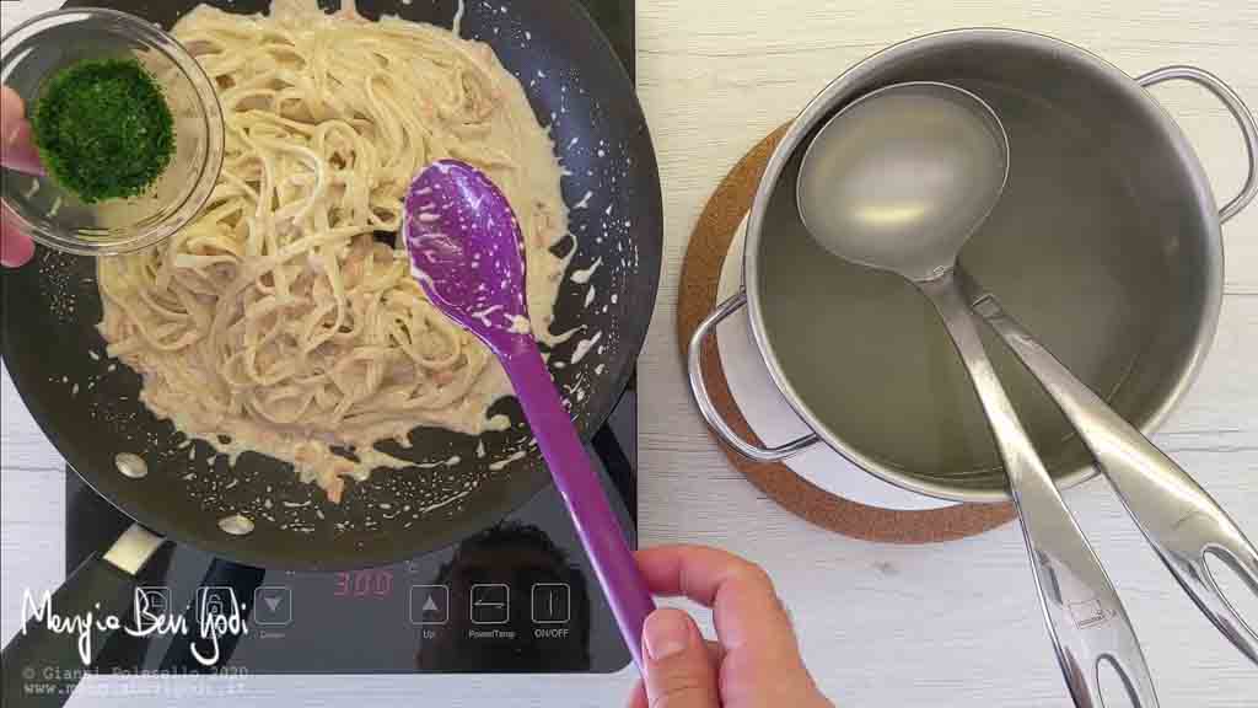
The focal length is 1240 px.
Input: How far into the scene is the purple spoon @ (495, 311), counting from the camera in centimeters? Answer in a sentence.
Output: The range from the camera to the purple spoon @ (495, 311) is 51.4 cm.
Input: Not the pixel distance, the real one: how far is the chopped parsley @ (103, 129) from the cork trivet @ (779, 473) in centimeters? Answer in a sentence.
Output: The distance from the chopped parsley @ (103, 129) to the cork trivet @ (779, 473) is 33.2 cm.
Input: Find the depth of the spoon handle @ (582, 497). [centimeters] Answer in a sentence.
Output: The distance between the lens and the spoon handle @ (582, 497) is 48.1 cm.
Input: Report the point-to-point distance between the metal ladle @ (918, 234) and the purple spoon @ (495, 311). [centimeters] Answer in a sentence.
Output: The distance from the metal ladle @ (918, 234) to the purple spoon @ (495, 311) is 18.0 cm.
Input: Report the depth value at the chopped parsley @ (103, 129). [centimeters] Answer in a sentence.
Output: From where the picture was taken, the chopped parsley @ (103, 129) is about 50.9 cm away.
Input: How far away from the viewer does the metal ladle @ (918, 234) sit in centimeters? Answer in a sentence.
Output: Judging by eye, the metal ladle @ (918, 234) is 52.3 cm from the camera.
